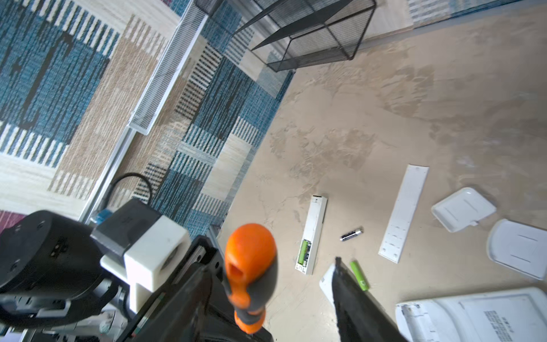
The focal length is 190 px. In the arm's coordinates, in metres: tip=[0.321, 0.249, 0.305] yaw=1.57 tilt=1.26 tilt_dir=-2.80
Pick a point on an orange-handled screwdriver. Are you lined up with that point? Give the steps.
Orange-handled screwdriver: pixel (251, 250)
Going straight down, the gripper lands at: (423, 304)
Error right in the picture ~ 0.026 m (measured parallel to the ground, though from here the point appears left of the landing spot)
Error up in the picture ~ 0.002 m
Picture right, in the arm's axes = (cos(yaw), sin(yaw)) = (cos(1.57), sin(1.57)) = (0.001, 1.000)
Picture up, in the arm's axes = (-sin(yaw), cos(yaw)) = (-1.000, 0.001)
Move = error right * picture right + error up * picture up = 0.026 * (0.001, 1.000) + 0.002 * (-1.000, 0.001) = (-0.002, 0.026) m
New position = tip + move = (0.321, 0.249) + (-0.002, 0.026) = (0.319, 0.275) m
Distance to move = sqrt((-0.002)**2 + 0.026**2) = 0.026 m
Lined up (within 0.02 m)? 0.026 >= 0.02, so no
